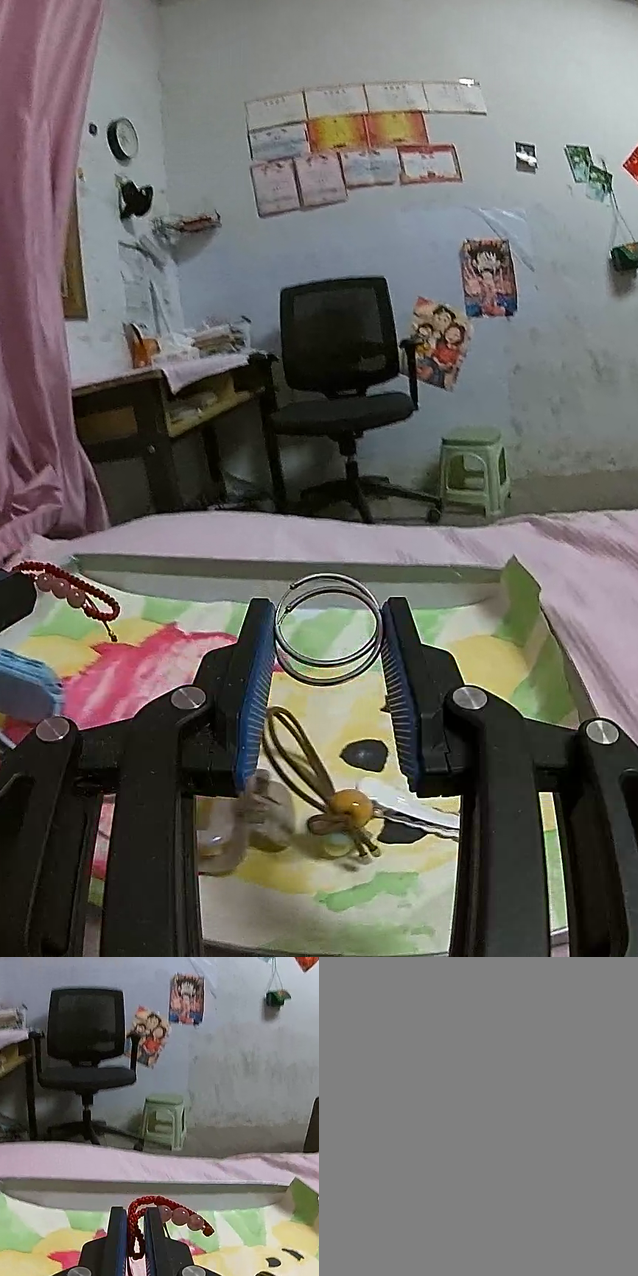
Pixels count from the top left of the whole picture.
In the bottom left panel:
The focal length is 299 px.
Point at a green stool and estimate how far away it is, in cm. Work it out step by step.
Position in the image: (163, 1118)
Edges: (142, 1120), (185, 1123)
Span in the image = sqrt((185 - 142)**2 + (1123 - 1120)**2) = 43 px
Physical span ~ 27.5 cm
Distance = focal length * physical span / span in the image = 299 * 27.5 / 43 = 191.2 cm
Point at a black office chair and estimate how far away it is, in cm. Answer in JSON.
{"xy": [86, 1055], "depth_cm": 169.6}
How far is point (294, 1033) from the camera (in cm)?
209.5
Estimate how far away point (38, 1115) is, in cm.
195.4
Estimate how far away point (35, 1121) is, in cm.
190.4
